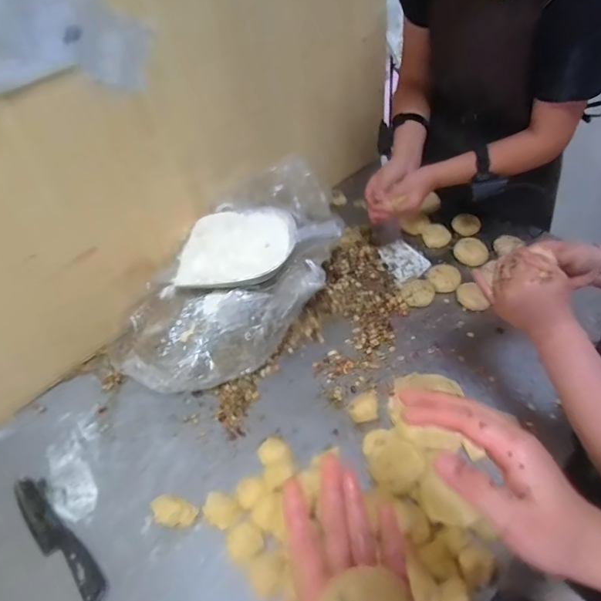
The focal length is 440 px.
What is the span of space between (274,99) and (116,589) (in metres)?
0.882

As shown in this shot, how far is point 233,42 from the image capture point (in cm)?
82.0

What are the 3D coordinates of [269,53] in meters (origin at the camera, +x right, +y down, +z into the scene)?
(-0.055, -0.474, 0.875)

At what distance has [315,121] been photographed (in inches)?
39.09

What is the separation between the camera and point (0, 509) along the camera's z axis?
2.380 feet

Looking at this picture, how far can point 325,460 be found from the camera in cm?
33.4

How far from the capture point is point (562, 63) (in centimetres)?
70.3

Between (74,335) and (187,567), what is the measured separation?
458mm

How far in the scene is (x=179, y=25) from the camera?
0.742 meters

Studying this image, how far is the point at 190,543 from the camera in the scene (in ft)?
2.131

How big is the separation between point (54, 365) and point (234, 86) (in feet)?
2.013

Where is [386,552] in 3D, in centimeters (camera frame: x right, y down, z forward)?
(6.2, 18.0, 30.7)

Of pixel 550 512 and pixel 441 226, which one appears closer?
pixel 550 512

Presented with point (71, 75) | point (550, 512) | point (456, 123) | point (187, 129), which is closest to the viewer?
point (550, 512)

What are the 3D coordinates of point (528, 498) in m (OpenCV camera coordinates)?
(0.141, 0.122, 0.258)

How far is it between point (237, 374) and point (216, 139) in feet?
1.457

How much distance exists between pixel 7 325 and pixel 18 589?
1.257 feet

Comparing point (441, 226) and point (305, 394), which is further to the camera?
point (441, 226)

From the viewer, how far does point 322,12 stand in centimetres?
90.1

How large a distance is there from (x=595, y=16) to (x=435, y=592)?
0.850 m

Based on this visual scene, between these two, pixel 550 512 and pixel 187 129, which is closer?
pixel 550 512

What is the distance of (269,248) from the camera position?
856 millimetres

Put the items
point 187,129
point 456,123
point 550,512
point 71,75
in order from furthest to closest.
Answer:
1. point 456,123
2. point 187,129
3. point 71,75
4. point 550,512
